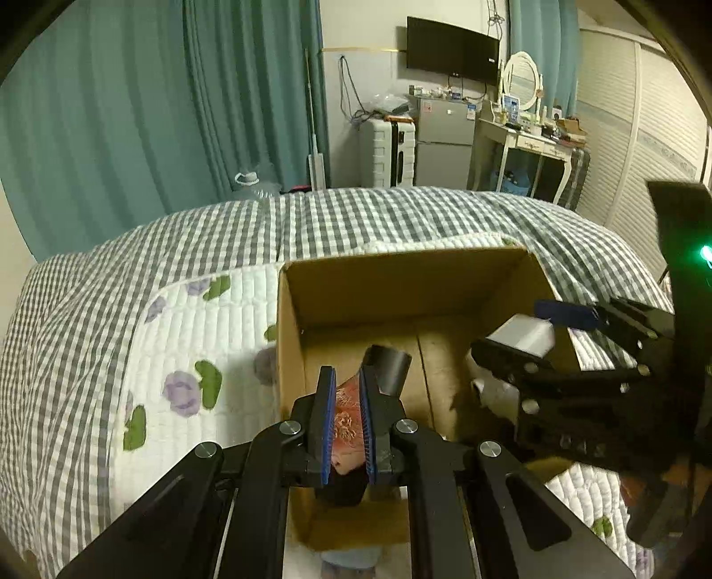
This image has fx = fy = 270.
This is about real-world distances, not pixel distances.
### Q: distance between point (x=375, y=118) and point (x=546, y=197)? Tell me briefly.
Roughly 165.0 centimetres.

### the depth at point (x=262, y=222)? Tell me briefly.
Approximately 40.3 centimetres.

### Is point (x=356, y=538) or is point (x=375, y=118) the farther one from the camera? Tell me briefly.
It's point (x=375, y=118).

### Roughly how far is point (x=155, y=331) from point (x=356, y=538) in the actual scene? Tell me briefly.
Around 29.5 centimetres, point to point.

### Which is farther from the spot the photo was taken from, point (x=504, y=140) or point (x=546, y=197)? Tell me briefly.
Point (x=546, y=197), by depth.

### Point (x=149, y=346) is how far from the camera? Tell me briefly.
Somewhere near 24.4 centimetres.

